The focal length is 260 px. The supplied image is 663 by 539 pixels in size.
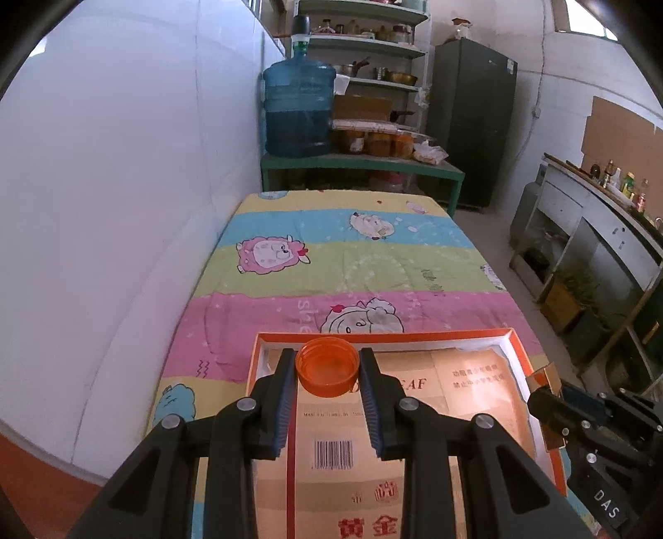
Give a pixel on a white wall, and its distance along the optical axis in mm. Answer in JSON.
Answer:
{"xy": [124, 187], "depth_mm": 176}

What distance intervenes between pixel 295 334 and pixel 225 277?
16.9cm

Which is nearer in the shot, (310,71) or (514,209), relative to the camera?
(310,71)

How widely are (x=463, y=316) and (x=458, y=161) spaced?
6.107 ft

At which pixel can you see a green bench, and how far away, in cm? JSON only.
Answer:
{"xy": [361, 164], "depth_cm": 84.7}

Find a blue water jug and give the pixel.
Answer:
[299, 110]

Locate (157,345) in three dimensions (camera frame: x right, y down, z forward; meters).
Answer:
(-0.198, 0.065, 0.241)

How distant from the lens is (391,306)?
1.035ft

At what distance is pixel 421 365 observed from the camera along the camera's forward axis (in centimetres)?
25.1

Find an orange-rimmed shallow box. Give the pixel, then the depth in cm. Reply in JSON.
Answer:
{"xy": [414, 338], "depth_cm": 25.3}

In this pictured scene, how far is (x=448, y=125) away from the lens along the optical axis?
1.44 metres

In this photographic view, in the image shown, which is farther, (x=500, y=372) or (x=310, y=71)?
(x=310, y=71)

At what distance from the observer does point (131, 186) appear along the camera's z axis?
187mm

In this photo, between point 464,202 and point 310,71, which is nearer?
point 310,71

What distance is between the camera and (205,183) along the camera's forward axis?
0.38 metres

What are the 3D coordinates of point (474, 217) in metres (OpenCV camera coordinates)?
(1.207, -0.595, 1.798)

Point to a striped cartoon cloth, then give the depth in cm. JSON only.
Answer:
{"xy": [352, 249], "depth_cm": 40.9}

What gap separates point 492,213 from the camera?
1904 mm

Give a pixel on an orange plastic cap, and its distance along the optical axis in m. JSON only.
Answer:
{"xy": [326, 366], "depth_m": 0.119}

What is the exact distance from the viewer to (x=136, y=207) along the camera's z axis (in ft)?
0.67

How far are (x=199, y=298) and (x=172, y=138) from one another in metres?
0.23

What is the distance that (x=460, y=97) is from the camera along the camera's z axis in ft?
4.11

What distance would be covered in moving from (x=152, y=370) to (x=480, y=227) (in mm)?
2064
